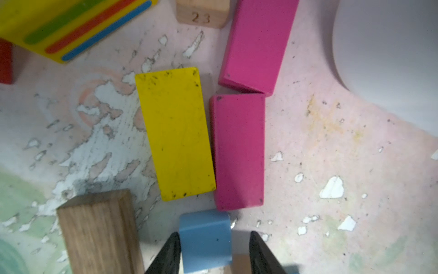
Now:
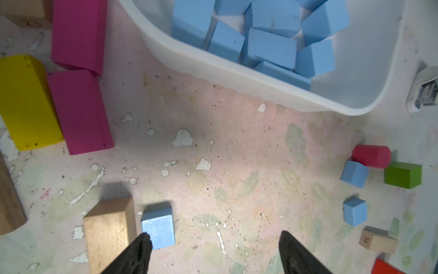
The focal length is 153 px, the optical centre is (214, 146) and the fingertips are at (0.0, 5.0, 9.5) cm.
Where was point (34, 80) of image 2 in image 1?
[199, 106]
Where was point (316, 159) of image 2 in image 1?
out of view
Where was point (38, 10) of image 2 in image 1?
[224, 1]
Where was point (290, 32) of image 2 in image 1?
out of view
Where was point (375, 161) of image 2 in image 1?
out of view
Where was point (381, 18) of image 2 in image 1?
out of view
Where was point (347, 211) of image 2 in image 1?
out of view
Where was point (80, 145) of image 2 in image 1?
[234, 199]
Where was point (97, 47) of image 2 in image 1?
[278, 61]
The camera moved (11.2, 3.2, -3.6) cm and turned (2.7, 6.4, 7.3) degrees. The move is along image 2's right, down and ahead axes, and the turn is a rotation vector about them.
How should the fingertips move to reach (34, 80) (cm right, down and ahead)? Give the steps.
Match in image 1: (199, 106)
Lens distortion: small
Without the rotation = (199, 106) rotated by (-2.7, -6.4, -7.3) degrees = (177, 116)
Shift in x = 177 − 34 = 143 px
Pixels from centre = 177 − 214 = -37 px
Depth = (focal length × move right − pixels from centre × move ahead) / shift = (153 × 11.2 − (-37) × (-3.6)) / 143 = (1713.6 − 133.2) / 143 = 1580.4 / 143 = 11.1 cm
Right of the camera ≈ -13.0 cm
Down from the camera ≈ -4.5 cm
Offset = (right, down, depth) − fingertips = (-13.0, -4.5, 11.1) − (0.0, 5.0, 9.5) = (-13.0, -9.5, 1.6) cm
Between the fingers? no
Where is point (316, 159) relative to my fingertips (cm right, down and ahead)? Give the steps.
Match in image 1: out of view, so can't triangulate
Depth ≈ 21.6 cm
Right of the camera = (x − centre x) × depth / focal length = (316 − 214) × 21.6 / 153 = 14.4 cm
Down from the camera = (y − centre y) × depth / focal length = (159 − 146) × 21.6 / 153 = 1.8 cm
Offset = (right, down, depth) − fingertips = (14.4, 1.8, 21.6) − (0.0, 5.0, 9.5) = (14.4, -3.2, 12.1) cm
Between the fingers? no
